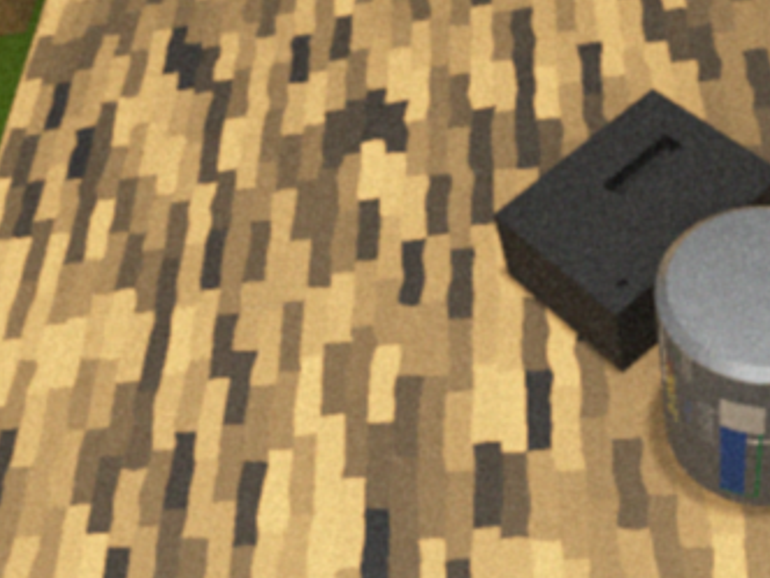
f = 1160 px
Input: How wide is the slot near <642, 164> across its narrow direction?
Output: 1 centimetre.
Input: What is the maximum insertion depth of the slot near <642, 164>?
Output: 1 centimetre.
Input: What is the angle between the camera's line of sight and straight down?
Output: 36°.
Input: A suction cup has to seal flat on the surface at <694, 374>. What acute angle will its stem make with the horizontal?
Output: 0°.
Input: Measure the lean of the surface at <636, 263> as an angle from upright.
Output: 90°.
